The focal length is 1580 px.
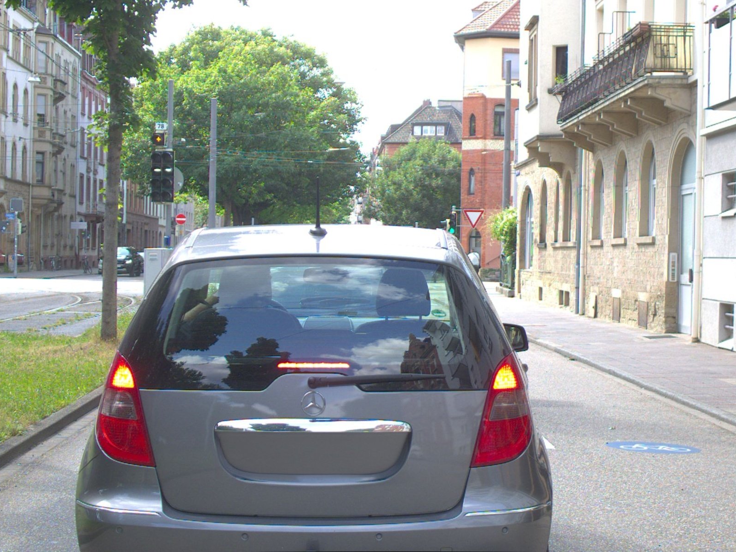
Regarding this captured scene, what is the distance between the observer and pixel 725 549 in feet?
27.3

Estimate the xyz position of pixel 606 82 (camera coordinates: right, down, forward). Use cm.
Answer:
(510, -410, 3359)

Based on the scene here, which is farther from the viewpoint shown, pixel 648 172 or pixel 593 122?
pixel 593 122

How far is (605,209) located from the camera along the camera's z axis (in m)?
38.4

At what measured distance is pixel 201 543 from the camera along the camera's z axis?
540cm

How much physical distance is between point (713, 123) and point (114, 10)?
433 inches

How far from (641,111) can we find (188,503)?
91.7 feet

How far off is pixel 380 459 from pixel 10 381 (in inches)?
455

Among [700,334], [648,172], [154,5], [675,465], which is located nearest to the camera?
[675,465]

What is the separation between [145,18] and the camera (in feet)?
72.1

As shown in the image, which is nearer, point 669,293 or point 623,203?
point 669,293

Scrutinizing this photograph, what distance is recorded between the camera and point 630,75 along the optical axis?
30.5 metres

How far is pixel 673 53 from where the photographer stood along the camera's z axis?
27490 millimetres

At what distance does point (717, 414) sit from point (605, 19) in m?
24.4

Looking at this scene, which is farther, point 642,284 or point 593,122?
point 593,122

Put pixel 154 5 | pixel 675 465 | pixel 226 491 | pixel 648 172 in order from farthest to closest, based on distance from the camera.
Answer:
pixel 648 172, pixel 154 5, pixel 675 465, pixel 226 491

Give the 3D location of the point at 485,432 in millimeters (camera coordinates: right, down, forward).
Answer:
(419, 552, 5605)

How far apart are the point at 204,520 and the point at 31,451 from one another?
20.3 ft

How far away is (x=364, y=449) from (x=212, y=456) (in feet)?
1.74

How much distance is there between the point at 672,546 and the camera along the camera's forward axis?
8261 mm

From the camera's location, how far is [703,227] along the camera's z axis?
28.5 metres

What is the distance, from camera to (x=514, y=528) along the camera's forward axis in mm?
5468

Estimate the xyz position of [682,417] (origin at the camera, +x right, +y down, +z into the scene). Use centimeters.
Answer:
(303, 135, 1514)
